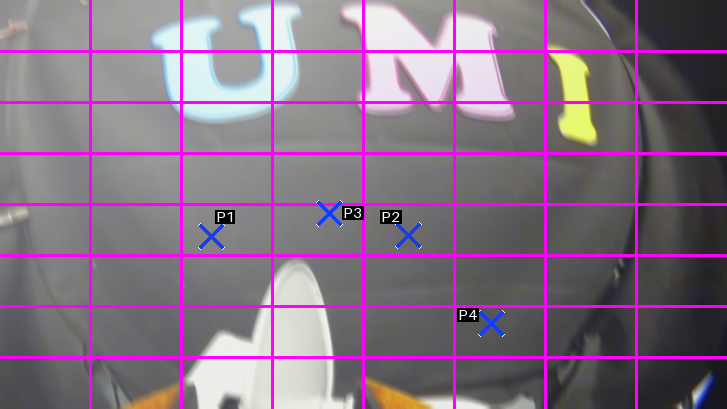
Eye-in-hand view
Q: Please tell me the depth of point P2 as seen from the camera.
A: I'd say 0.746 m.
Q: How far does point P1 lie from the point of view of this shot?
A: About 0.722 m.
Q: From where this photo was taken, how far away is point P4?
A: Close to 0.828 m.
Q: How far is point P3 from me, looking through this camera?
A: I'd say 0.725 m.
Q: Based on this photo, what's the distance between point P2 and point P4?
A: That's roughly 0.433 m.
